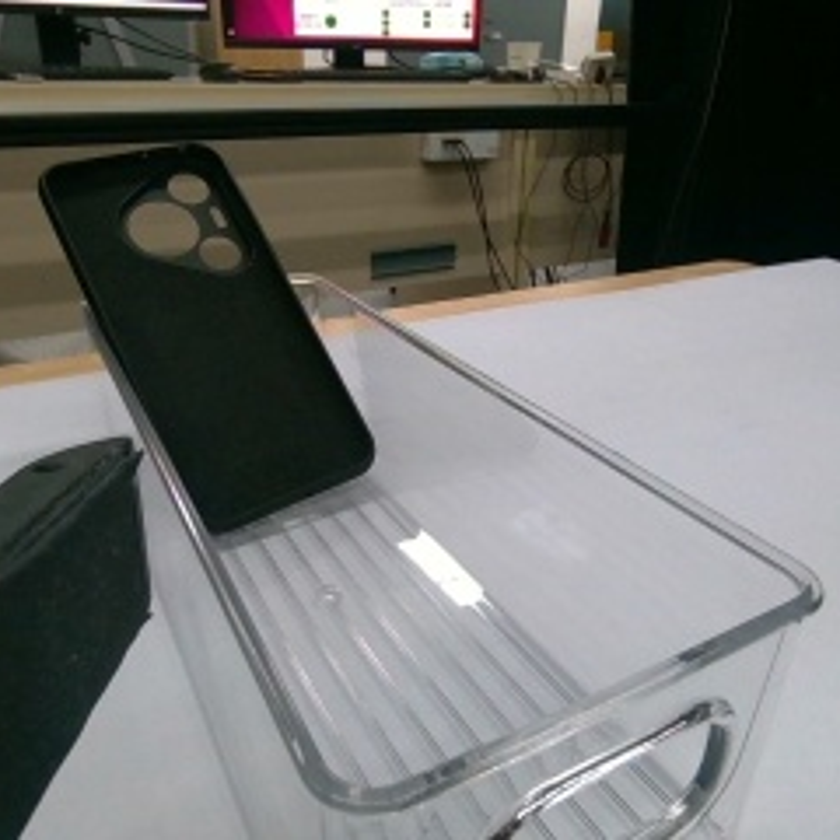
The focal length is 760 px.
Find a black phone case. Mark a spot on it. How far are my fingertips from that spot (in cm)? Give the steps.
Where the fingertips would meet: at (483, 469), depth ≈ 11.4 cm
Black phone case: at (197, 309), depth ≈ 30.5 cm
Ahead = object depth − fingertip depth = 30.5 − 11.4 = 19.1 cm
Right of the fingertips ≈ -9.9 cm
Down from the fingertips ≈ -5.1 cm
Distance = √(ahead² + right² + down²) = √(19.1² + (-9.9)² + (-5.1)²) = 22.1 cm
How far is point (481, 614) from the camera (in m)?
0.242
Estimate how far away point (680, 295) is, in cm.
57.6
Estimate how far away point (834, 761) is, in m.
0.195
